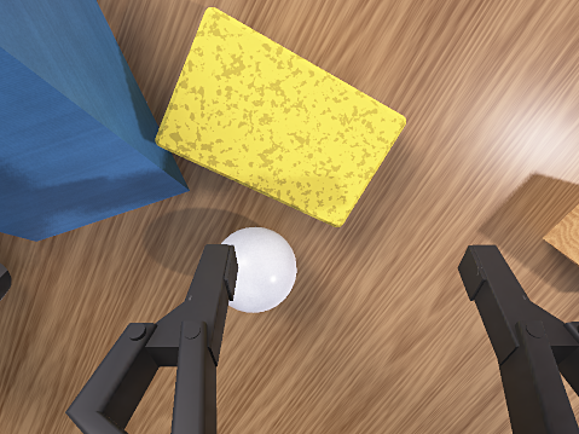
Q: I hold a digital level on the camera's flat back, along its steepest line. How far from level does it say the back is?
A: Approx. 26 degrees
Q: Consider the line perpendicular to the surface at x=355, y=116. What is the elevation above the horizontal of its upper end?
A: Approx. 90 degrees
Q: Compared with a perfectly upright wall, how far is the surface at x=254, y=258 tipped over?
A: Approx. 43 degrees
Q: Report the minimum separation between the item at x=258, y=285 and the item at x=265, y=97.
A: Approx. 0.020 m
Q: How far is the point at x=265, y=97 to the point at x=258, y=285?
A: Approx. 0.083 m
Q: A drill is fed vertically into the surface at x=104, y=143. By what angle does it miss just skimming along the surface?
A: Approx. 45 degrees
